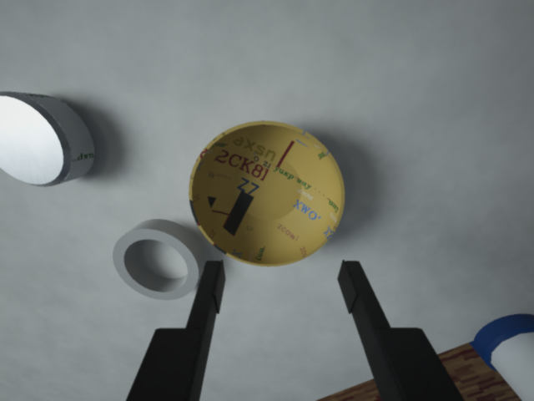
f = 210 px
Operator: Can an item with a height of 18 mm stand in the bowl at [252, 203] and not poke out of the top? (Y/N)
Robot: Y
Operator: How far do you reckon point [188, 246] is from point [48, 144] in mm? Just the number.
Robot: 155
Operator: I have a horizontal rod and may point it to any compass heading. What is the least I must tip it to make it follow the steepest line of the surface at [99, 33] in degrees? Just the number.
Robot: 0
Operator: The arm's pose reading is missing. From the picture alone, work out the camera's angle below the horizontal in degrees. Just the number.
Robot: 68
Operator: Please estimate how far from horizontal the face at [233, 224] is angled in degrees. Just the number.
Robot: 36
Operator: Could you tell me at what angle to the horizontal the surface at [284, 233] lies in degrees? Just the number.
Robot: 34
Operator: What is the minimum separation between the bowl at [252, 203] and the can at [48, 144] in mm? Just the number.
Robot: 116
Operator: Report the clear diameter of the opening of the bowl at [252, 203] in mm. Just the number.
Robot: 133
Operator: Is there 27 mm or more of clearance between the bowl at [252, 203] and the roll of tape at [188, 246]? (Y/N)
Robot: Y
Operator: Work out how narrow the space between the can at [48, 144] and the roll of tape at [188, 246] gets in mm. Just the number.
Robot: 75
